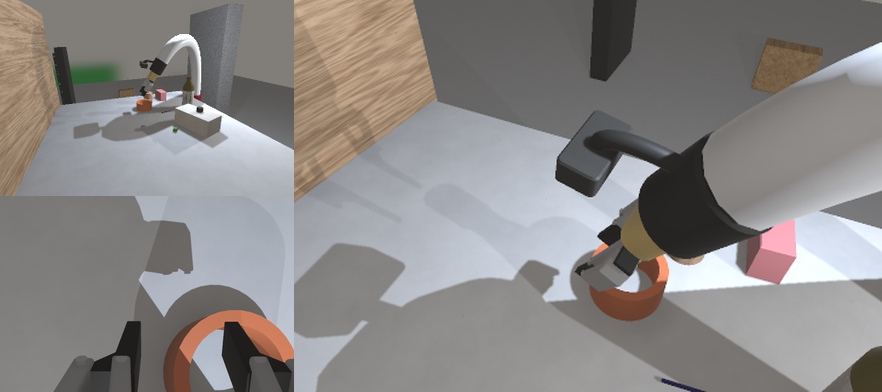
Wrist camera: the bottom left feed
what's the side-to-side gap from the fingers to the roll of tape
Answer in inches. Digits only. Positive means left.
-0.7
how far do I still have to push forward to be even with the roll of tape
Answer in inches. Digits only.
2.6
